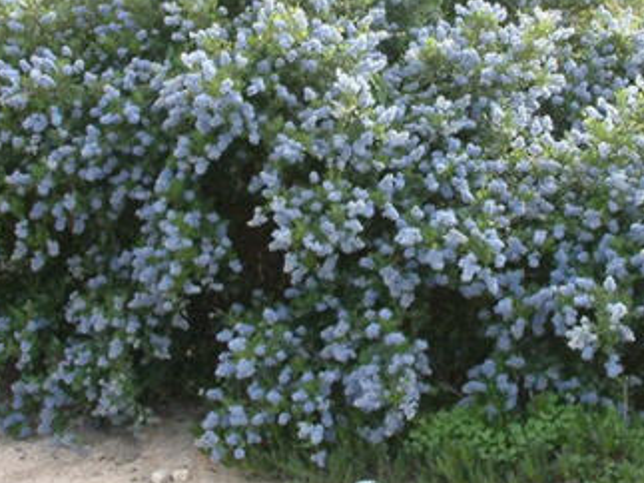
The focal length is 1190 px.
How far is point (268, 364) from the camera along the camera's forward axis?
4.37 meters

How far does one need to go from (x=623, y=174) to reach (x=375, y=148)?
90cm

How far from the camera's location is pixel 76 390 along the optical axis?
474 cm

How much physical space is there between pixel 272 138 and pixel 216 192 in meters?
0.56

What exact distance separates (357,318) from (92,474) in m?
1.18

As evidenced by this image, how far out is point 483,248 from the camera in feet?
13.6

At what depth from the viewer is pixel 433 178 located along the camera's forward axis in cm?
425

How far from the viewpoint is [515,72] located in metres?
4.53

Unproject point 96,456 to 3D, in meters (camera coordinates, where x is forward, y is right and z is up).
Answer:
(4.78, -0.87, -0.83)

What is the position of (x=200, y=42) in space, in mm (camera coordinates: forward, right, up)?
(4252, -436, 712)

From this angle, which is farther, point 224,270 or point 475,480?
point 224,270

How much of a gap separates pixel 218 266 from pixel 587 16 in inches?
88.2

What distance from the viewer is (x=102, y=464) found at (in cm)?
471

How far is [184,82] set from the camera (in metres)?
4.25

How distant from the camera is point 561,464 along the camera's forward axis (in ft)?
13.3

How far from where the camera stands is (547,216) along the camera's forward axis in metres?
4.42

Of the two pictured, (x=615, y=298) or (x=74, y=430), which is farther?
(x=74, y=430)

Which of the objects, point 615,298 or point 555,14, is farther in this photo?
point 555,14

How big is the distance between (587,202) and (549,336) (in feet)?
1.74

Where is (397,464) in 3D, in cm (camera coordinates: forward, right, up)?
(430, 27, -79)

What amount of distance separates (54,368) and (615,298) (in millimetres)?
2211
